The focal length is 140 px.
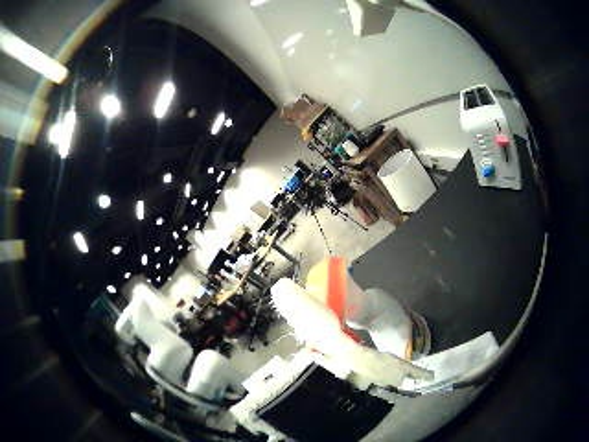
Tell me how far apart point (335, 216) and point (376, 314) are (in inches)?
113.96

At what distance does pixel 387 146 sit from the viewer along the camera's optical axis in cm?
82.9

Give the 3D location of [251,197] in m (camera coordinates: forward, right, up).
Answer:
(6.291, -1.943, 0.942)

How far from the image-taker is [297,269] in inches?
95.65

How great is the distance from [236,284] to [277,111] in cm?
652.3

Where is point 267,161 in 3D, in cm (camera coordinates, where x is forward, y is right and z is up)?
(573.2, -109.5, 247.5)

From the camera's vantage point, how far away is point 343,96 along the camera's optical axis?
1.029 metres

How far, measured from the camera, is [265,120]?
211.67 inches

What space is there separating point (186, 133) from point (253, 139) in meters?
3.419

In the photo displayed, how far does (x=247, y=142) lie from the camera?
18.557ft

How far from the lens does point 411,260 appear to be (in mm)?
275

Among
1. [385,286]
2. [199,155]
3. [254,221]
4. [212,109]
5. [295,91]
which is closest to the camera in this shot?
[385,286]

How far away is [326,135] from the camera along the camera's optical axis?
1024 millimetres

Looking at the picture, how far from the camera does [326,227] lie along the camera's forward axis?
2.854 metres

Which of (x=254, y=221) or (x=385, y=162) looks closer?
(x=385, y=162)

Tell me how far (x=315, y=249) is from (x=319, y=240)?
23.5cm

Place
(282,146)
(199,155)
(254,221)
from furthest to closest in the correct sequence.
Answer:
(254,221) > (282,146) > (199,155)

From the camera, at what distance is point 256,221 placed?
6.447m

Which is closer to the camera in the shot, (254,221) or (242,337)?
(242,337)

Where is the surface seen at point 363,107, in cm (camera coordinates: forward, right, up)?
(94.6, 62.9, 98.8)

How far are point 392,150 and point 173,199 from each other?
5.863 metres

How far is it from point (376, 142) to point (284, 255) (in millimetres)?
2308

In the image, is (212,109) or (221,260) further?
(212,109)
